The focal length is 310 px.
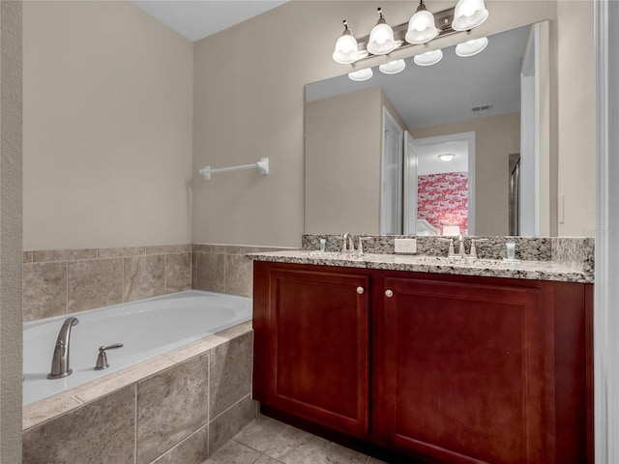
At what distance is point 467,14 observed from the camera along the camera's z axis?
5.21 feet

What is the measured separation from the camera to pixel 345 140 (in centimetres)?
199

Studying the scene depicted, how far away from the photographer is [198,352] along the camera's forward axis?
4.56ft

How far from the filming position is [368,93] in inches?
76.0

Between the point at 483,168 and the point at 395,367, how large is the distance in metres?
1.10

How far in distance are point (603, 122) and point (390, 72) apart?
125 cm

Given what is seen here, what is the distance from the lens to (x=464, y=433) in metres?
1.16

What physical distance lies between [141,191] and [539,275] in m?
2.38

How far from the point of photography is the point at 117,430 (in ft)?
3.51

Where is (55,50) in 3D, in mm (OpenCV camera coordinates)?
(-1463, -1045, 1806)

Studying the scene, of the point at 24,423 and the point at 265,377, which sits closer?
the point at 24,423

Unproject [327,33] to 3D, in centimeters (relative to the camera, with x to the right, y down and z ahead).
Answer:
(12, -131, 206)

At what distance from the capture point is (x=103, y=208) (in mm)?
2051

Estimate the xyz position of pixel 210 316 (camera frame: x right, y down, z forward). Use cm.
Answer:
(-72, 61, 227)

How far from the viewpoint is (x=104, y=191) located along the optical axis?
6.75 ft

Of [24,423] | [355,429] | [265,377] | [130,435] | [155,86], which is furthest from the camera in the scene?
[155,86]

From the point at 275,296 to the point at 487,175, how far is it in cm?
127

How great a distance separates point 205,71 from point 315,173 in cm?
140

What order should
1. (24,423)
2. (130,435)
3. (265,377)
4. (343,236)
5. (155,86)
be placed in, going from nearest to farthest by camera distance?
1. (24,423)
2. (130,435)
3. (265,377)
4. (343,236)
5. (155,86)

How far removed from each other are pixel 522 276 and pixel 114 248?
228cm

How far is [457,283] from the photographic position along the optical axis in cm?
117

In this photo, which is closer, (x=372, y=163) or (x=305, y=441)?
(x=305, y=441)

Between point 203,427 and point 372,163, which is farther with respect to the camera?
point 372,163
